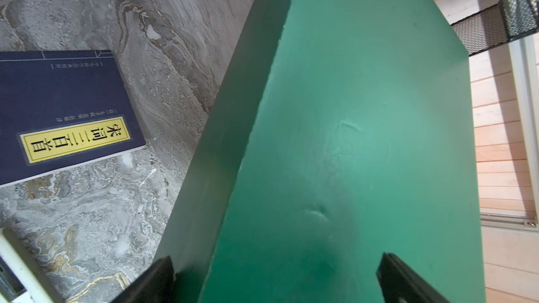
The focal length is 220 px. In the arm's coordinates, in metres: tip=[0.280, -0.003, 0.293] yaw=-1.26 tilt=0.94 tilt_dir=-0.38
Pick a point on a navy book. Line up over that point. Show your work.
Navy book: pixel (55, 119)
Going straight down, the gripper lands at: (144, 212)
Error right in the picture ≈ -0.101 m
Error up in the picture ≈ 0.103 m
Picture right, in the arm's axes = (cos(yaw), sin(yaw)) = (cos(-1.26), sin(-1.26)) = (0.306, -0.952)
Picture up, in the arm's axes = (-sin(yaw), cos(yaw)) = (0.952, 0.306)
Move = error right * picture right + error up * picture up = -0.101 * (0.306, -0.952) + 0.103 * (0.952, 0.306) = (0.067, 0.128) m
Target = tip + move = (0.280, -0.003) + (0.067, 0.128) = (0.347, 0.125) m
Length of the move = sqrt(0.067^2 + 0.128^2) = 0.144 m
Lined up before moving (within 0.02 m)? 0.144 >= 0.02, so no
